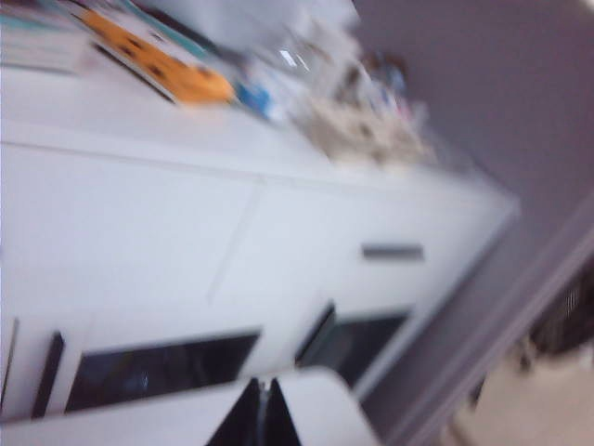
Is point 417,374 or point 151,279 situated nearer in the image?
point 151,279

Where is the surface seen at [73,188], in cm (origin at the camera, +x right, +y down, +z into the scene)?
(-18.8, -2.9, 34.5)

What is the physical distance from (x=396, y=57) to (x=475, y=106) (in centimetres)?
24.7

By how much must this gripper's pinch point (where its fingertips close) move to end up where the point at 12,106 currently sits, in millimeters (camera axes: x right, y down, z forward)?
(-204, -124, 212)

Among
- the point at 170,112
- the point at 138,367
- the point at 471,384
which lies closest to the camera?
the point at 170,112

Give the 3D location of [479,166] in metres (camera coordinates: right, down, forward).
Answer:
(0.361, -0.119, 0.876)

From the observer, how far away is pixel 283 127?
54.1cm

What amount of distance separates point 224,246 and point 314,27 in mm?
301

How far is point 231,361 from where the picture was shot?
655 millimetres

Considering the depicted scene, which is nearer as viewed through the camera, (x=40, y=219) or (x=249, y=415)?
(x=249, y=415)

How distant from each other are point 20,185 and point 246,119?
10.09 inches

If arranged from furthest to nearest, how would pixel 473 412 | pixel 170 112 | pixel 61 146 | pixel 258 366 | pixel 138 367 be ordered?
pixel 473 412
pixel 258 366
pixel 138 367
pixel 170 112
pixel 61 146

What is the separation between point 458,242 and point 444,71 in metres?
0.393

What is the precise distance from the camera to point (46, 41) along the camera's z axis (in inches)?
13.69

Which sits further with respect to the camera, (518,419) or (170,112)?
(518,419)

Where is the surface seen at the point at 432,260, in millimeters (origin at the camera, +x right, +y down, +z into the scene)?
(239, 68, 786)

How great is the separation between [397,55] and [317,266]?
648 mm

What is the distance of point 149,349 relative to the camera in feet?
1.773

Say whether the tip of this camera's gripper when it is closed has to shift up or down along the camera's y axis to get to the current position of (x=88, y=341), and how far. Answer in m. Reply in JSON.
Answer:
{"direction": "down", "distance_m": 0.094}

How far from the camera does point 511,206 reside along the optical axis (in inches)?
32.31

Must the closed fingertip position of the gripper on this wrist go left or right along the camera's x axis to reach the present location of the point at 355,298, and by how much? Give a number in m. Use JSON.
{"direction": "right", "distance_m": 0.096}

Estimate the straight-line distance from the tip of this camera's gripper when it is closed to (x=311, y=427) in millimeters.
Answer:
572

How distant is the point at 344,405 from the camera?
67.0 centimetres

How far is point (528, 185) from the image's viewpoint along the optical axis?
2.644 ft

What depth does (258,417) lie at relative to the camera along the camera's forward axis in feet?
0.286

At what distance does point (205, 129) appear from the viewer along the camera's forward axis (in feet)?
1.420

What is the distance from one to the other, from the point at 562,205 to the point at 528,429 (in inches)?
69.60
